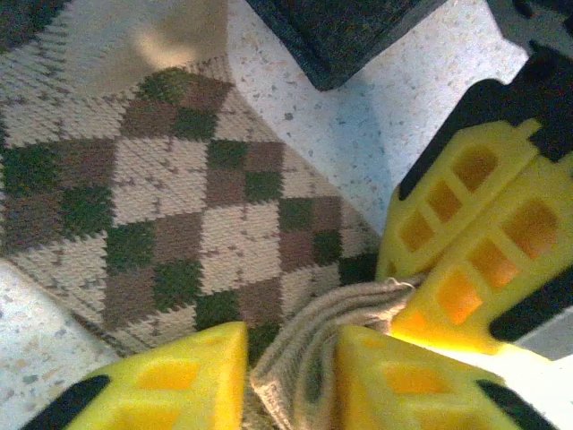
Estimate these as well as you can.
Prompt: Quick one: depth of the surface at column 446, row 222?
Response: It's roughly 8.8 centimeters from the lens.

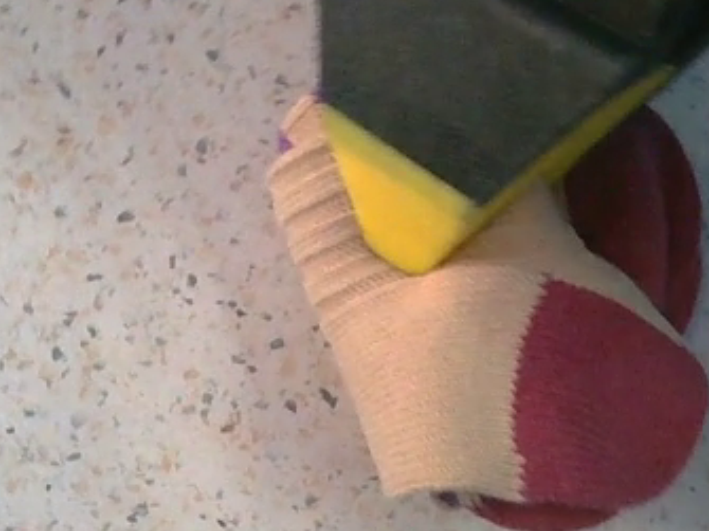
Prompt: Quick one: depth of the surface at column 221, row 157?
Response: It's roughly 21.0 centimeters from the lens.

